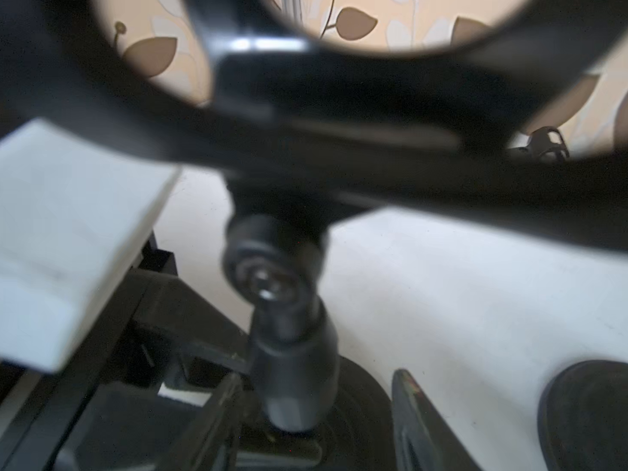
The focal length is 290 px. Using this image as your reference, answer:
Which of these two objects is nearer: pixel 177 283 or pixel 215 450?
pixel 215 450

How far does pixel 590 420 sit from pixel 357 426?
129 millimetres

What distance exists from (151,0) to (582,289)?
70.1cm

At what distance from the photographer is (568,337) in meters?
0.22

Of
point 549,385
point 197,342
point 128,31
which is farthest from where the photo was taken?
point 128,31

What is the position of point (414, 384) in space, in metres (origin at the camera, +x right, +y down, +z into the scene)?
(0.029, 0.040, 0.086)

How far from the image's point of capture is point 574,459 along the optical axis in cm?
15.9

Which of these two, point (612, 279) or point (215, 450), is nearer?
point (215, 450)

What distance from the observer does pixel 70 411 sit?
0.306 feet

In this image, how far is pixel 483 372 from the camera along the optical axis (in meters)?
0.21

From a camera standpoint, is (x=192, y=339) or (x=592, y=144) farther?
(x=592, y=144)

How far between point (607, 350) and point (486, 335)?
0.263 ft

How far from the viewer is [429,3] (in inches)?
17.19

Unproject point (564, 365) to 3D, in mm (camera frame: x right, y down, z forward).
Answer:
(175, 85, 206)

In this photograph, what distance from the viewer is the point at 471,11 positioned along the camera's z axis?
0.40 meters

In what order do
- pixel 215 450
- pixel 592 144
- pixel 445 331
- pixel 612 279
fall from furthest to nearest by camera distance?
pixel 592 144, pixel 612 279, pixel 445 331, pixel 215 450

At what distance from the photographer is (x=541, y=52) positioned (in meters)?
0.04

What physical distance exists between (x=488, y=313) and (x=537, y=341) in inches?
1.36

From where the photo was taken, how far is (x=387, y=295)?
25.2 cm

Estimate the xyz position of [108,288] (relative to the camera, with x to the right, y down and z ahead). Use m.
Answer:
(-0.038, 0.009, 0.053)

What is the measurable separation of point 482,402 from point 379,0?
56.8 cm

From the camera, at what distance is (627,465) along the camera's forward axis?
15.3 centimetres
